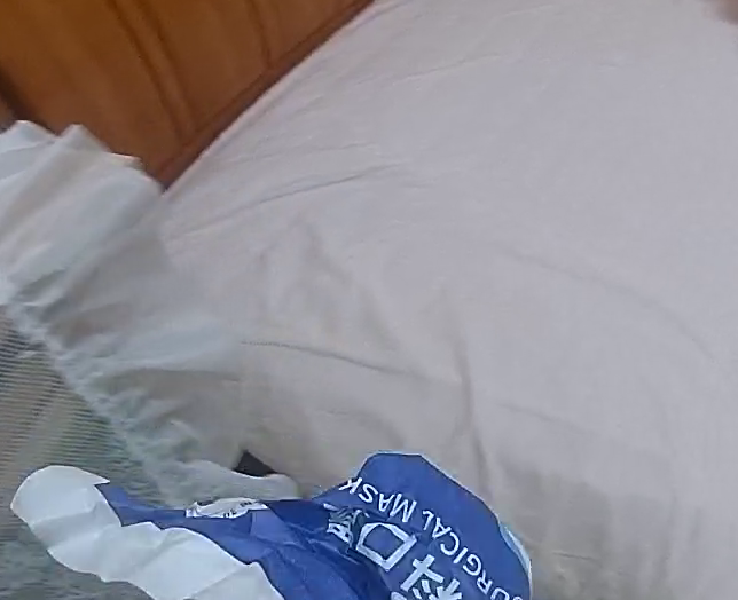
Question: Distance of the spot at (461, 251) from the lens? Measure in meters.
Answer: 0.692 m

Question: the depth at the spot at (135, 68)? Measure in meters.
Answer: 0.779 m

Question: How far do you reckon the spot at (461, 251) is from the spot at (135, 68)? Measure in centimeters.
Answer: 43.9 cm

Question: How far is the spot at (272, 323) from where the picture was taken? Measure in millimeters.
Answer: 678 mm

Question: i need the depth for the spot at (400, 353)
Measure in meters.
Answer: 0.625 m

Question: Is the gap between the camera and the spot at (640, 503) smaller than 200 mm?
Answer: nope

